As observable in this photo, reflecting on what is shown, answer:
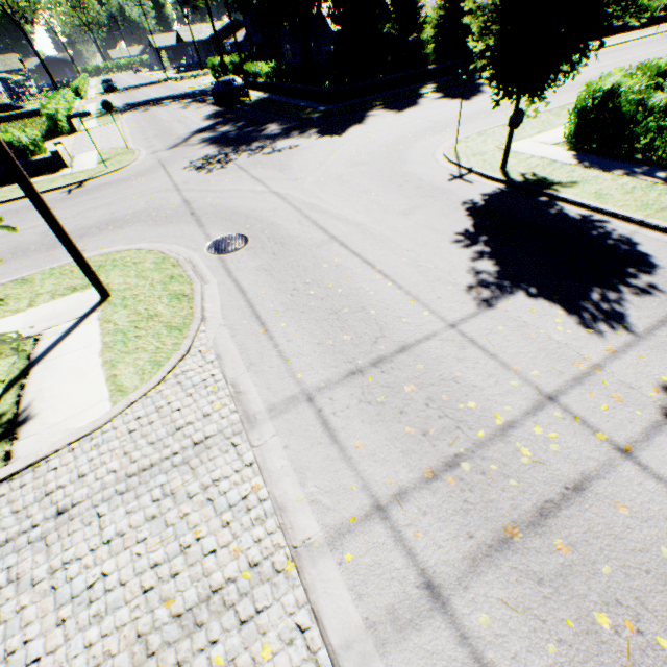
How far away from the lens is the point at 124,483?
4211mm

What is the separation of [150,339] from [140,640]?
4.45m

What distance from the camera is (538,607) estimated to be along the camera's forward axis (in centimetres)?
294

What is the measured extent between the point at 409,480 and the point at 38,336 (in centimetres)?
756

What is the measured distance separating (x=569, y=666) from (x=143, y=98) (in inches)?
2132

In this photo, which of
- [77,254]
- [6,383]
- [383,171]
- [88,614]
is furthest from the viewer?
[383,171]

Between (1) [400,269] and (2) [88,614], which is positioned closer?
(2) [88,614]

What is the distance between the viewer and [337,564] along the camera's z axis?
3.34 meters

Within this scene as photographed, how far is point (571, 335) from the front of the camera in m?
5.18

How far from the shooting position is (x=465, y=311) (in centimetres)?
586

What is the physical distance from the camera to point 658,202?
7.61m

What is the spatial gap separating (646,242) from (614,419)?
4.87m

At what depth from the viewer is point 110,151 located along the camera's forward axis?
19016 mm

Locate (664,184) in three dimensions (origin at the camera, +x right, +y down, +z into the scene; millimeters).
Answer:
(8147, -3656, 8211)

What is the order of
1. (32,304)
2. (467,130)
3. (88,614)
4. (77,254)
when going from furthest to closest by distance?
(467,130) → (32,304) → (77,254) → (88,614)

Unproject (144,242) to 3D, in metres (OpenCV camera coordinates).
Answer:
(-5.43, -2.62, 9.58)

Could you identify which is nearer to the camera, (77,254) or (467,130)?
(77,254)

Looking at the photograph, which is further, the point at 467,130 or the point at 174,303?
the point at 467,130

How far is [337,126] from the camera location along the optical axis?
56.5 feet

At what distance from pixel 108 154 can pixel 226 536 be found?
22216mm

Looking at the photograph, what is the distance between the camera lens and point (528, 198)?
28.9 ft

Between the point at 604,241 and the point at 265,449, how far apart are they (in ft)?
25.7

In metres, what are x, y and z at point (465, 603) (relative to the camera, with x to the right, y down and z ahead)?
(1.19, 2.44, 3.01)
